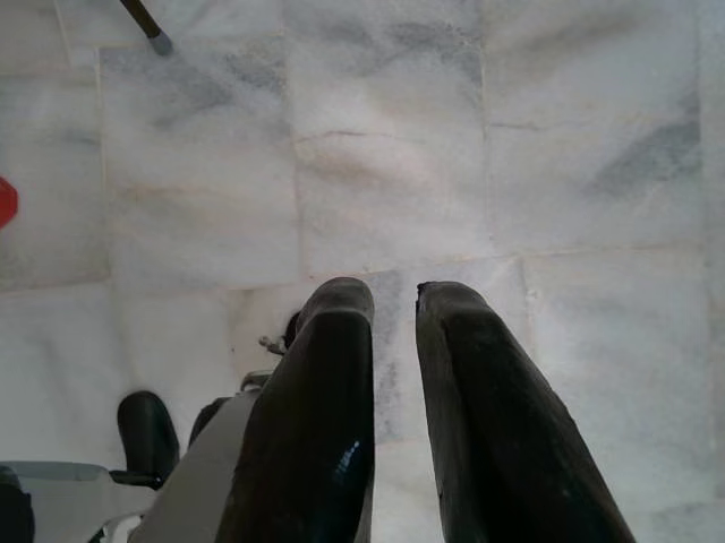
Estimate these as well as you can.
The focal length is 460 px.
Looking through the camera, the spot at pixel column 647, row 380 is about 0.687m away.
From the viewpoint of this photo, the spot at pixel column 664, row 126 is 0.690m away.
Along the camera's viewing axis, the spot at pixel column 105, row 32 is 0.652m out.
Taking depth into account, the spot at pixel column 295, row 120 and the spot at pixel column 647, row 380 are 0.653m apart.
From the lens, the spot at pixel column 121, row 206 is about 0.650m away.
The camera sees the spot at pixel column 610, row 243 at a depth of 0.683m.
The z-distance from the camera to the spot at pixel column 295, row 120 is 0.664m.
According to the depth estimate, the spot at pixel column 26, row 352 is 0.645m from the camera.
